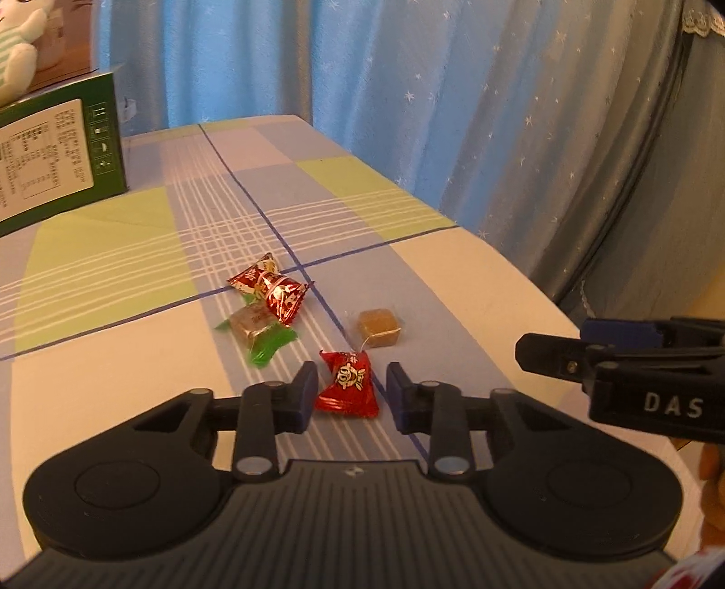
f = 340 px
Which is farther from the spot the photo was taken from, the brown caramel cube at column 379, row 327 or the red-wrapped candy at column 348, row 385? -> The brown caramel cube.
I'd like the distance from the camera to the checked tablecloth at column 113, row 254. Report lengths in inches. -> Looks like 8.4in.
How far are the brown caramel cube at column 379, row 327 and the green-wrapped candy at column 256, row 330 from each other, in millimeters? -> Best guess: 68mm.
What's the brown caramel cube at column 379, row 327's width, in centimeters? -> Something like 2.5cm.
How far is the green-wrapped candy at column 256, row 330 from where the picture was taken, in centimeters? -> Somewhere near 17.3cm.
